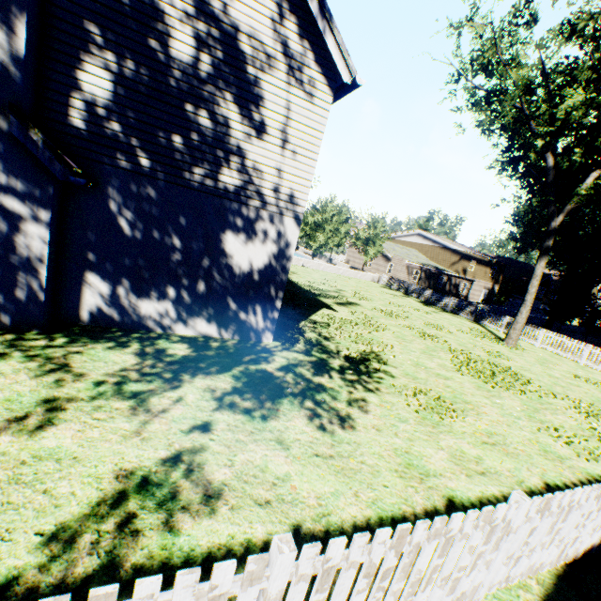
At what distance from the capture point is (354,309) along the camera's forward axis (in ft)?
54.5

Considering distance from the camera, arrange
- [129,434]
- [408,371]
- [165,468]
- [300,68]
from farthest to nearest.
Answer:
[408,371], [300,68], [129,434], [165,468]

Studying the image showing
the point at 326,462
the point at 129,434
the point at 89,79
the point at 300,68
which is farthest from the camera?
the point at 300,68

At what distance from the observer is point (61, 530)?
2.80m

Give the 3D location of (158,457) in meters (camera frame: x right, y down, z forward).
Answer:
(-1.82, 2.01, 3.85)

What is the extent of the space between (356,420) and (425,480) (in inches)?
60.2

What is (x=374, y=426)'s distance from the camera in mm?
5812

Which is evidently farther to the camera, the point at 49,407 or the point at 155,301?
the point at 155,301

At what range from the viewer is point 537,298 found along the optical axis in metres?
62.1

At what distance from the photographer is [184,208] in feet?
22.6

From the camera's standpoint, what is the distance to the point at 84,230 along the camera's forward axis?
631 centimetres

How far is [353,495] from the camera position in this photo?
407cm

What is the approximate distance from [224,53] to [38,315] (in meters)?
6.59

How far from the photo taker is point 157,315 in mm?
7332

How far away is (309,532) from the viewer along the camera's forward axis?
133 inches

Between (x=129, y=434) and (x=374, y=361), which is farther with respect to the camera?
(x=374, y=361)

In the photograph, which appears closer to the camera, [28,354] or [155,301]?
[28,354]

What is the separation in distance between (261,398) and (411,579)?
12.1ft

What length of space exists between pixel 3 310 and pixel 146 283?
2502mm

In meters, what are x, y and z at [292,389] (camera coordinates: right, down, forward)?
(-0.17, 1.89, 6.41)

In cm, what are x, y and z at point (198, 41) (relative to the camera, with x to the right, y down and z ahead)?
(-207, -525, 609)

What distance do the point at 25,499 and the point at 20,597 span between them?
945 mm

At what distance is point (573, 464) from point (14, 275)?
1184 centimetres
